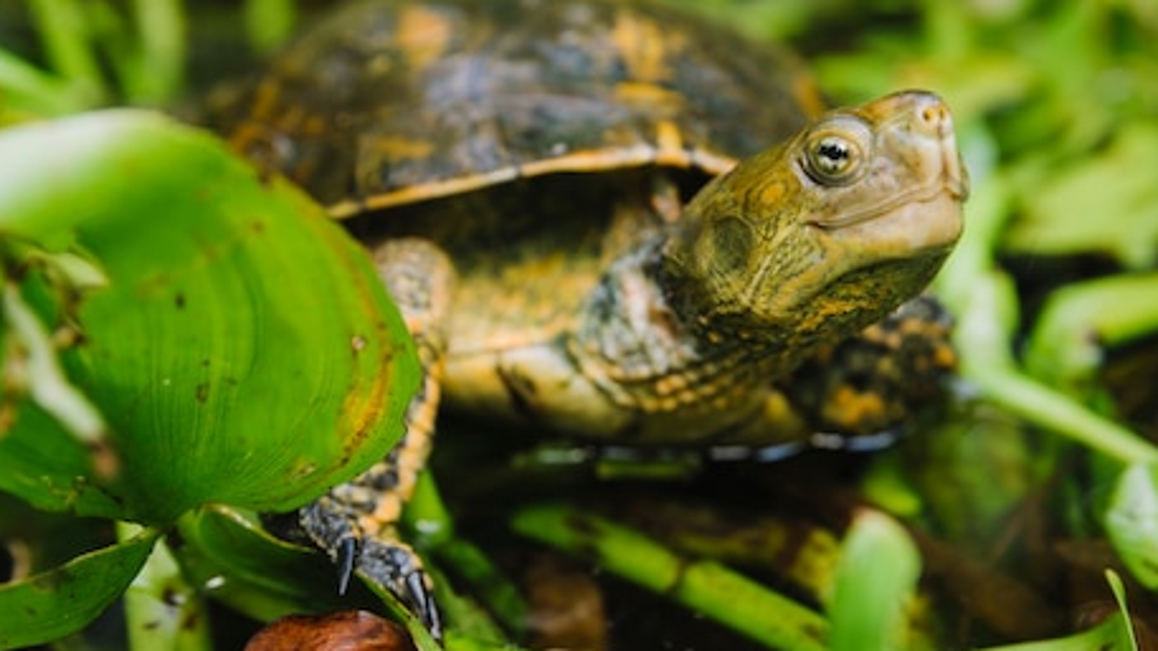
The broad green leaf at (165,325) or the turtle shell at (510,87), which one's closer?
broad green leaf
